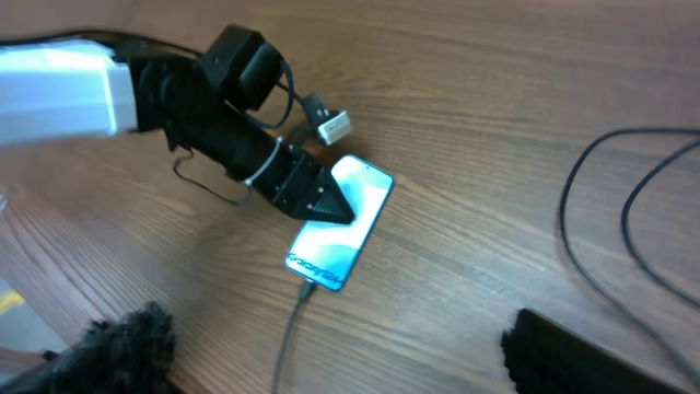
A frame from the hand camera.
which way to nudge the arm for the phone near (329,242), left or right left
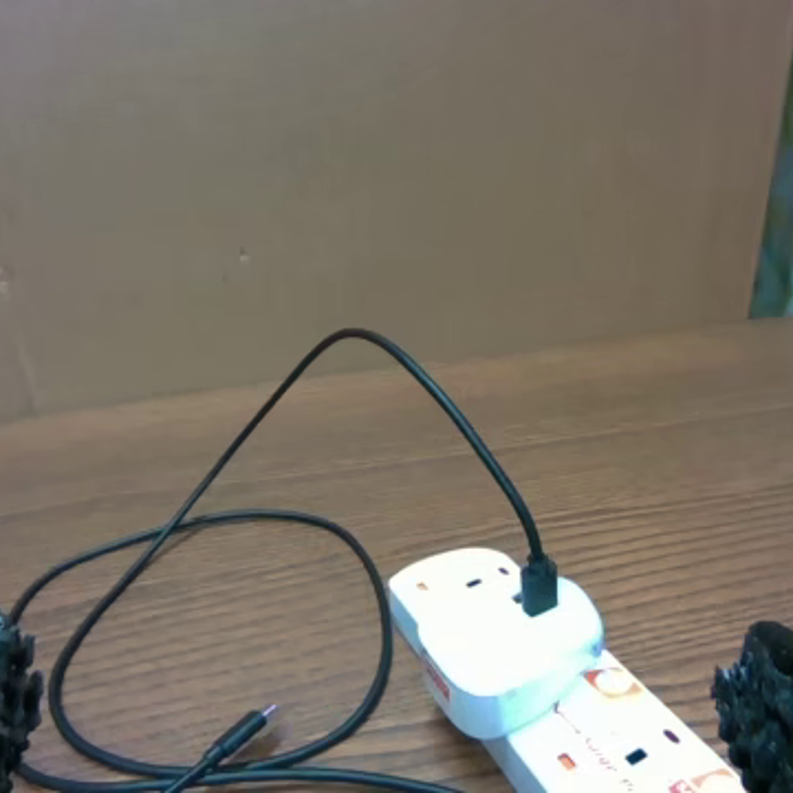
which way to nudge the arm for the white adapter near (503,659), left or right right
